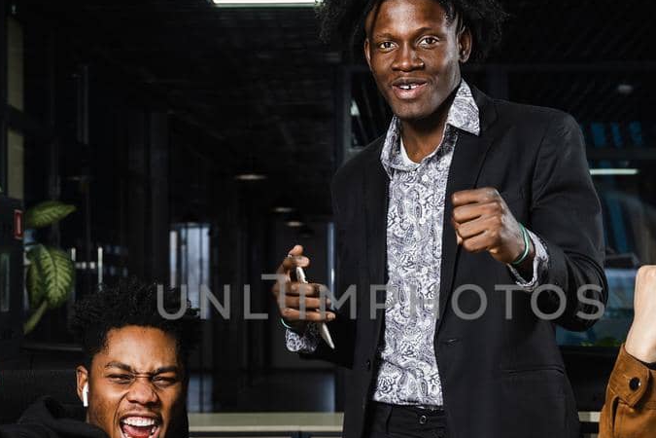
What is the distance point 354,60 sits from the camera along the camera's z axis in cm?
232

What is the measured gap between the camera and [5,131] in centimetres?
654

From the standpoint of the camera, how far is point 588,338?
8572mm

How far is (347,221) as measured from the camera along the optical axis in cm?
217

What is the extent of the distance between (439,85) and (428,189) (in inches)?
7.1

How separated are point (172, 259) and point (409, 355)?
34.6ft

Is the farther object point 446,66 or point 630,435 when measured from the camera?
point 446,66

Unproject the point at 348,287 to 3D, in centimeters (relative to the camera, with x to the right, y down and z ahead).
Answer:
(4, 12, 212)

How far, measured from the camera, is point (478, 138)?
6.67ft

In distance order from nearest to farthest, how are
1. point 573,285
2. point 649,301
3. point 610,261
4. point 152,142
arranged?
point 649,301
point 573,285
point 610,261
point 152,142

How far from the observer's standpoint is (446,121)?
2.07m

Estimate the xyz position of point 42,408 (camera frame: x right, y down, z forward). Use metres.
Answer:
(-0.48, 0.32, 2.03)

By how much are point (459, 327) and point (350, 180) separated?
1.25ft

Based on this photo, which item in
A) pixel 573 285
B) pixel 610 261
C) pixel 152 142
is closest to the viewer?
pixel 573 285

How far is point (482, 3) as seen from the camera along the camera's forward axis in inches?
82.8

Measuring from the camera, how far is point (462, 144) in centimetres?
204

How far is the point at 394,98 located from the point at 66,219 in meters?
5.75

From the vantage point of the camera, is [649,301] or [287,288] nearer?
[649,301]

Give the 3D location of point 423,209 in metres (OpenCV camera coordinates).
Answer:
(0.16, -0.02, 2.07)

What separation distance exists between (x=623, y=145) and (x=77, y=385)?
696cm

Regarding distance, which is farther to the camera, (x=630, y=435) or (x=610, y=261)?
(x=610, y=261)

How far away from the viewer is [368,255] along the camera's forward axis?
2.10 metres

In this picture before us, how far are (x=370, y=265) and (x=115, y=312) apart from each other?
1.45ft
